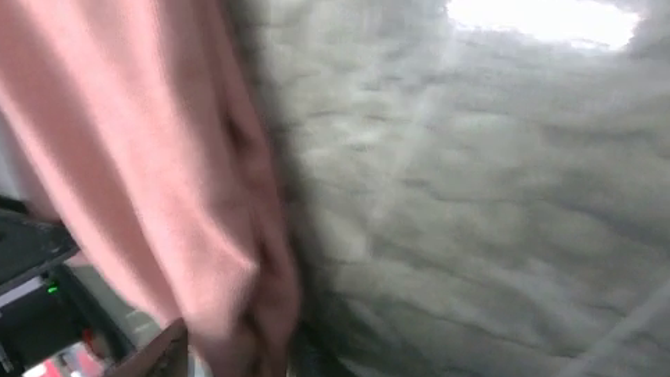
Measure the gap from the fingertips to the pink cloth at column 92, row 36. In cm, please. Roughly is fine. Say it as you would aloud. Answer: eight centimetres
